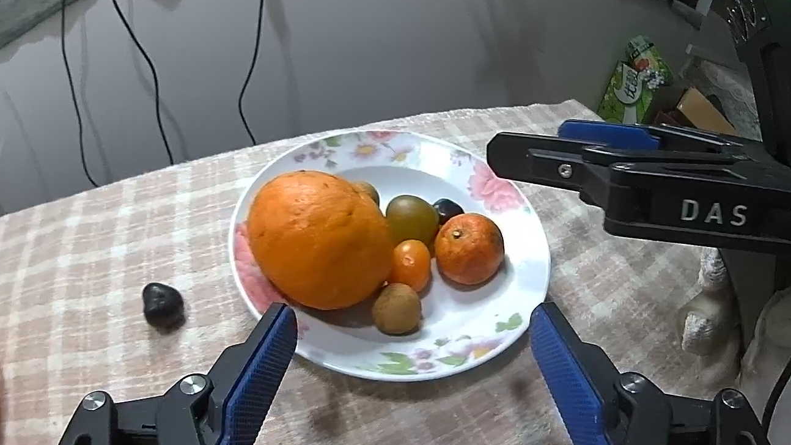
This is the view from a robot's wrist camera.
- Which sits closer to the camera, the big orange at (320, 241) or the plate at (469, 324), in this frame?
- The big orange.
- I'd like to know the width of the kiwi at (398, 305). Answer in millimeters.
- Approx. 23 millimeters.
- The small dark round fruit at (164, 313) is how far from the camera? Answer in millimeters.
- Approx. 161 millimeters.
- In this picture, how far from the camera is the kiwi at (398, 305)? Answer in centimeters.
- Approx. 17.3 centimeters.
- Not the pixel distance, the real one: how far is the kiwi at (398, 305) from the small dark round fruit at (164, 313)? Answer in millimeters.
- Approx. 125 millimeters.
